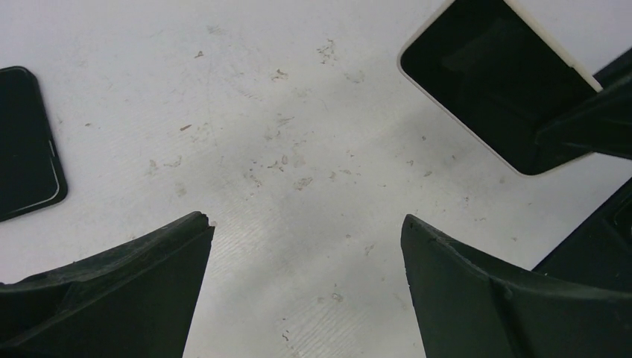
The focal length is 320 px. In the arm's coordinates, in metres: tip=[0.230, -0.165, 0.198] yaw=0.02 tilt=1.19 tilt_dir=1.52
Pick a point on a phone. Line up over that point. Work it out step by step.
Phone: pixel (33, 188)
Where the gripper would land: (279, 253)
Error right in the picture ≈ -0.233 m
Error up in the picture ≈ 0.053 m
Picture right, in the arm's axes = (cos(yaw), sin(yaw)) = (cos(0.02), sin(0.02)) = (1.000, 0.020)
Picture up, in the arm's axes = (-sin(yaw), cos(yaw)) = (-0.020, 1.000)
Move = error right × picture right + error up × picture up = -0.233 × (1.000, 0.020) + 0.053 × (-0.020, 1.000) = (-0.234, 0.048) m
Goal = tip + move = (0.230, -0.165) + (-0.234, 0.048) = (-0.004, -0.117) m
Length of the move = √((-0.234)² + 0.048²) = 0.239 m
Lined up already (within 0.02 m)? 0.239 ≥ 0.02, so no
